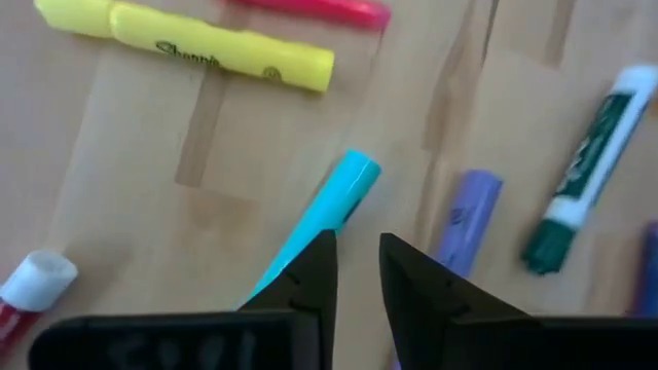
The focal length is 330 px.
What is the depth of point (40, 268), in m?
0.13
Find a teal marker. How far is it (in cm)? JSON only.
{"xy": [321, 214], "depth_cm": 14.1}
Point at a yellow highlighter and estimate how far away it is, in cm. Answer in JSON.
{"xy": [206, 46], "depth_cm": 13.6}
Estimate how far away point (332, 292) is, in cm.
8.0
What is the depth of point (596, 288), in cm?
17.9
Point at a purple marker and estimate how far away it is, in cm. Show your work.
Position in the image: (468, 218)
Endpoints: (449, 214), (486, 227)
Apparent size = sqrt((486 - 449)**2 + (227 - 214)**2) = 39 px
Physical size ~ 1.7 cm
Distance = focal length * physical size / apparent size = 330 * 1.7 / 39 = 14.4 cm
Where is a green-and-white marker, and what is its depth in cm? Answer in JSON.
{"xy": [581, 169], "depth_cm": 16.5}
